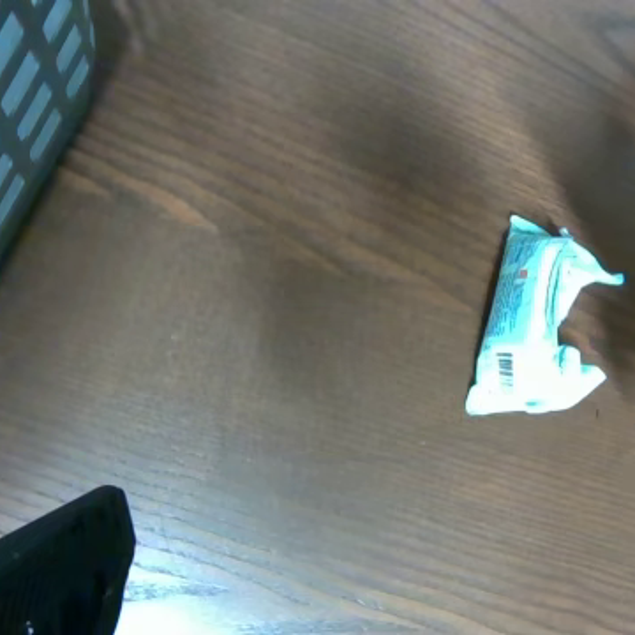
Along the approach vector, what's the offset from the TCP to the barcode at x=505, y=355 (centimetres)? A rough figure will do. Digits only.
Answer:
22
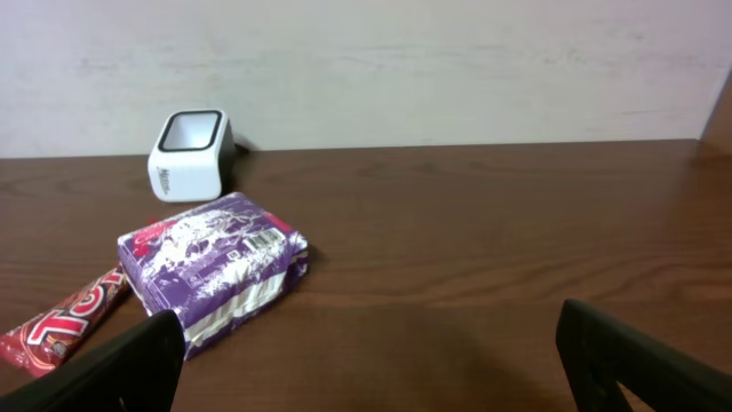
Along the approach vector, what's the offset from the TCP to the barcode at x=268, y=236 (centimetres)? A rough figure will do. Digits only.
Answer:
20
